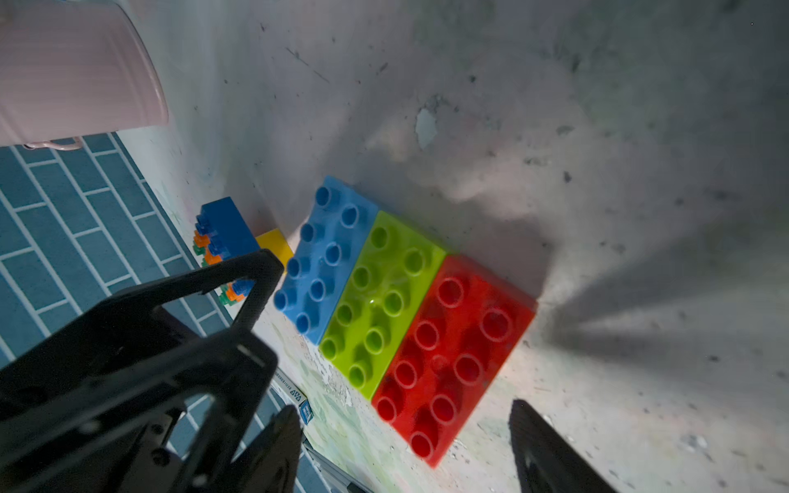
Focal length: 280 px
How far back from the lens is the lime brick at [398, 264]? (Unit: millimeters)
About 105 millimeters from the camera.
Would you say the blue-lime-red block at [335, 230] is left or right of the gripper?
Looks like left.
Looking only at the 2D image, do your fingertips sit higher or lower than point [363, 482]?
The fingertips are higher in the 2D image.
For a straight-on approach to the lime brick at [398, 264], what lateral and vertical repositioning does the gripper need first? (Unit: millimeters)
Roughly 1 millimeter left and 38 millimeters up.
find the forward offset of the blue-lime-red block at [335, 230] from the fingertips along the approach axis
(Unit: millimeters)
Around 51 millimeters to go.
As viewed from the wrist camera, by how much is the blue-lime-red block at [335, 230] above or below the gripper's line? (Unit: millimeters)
You need 42 millimeters up.
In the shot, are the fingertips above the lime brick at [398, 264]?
No.
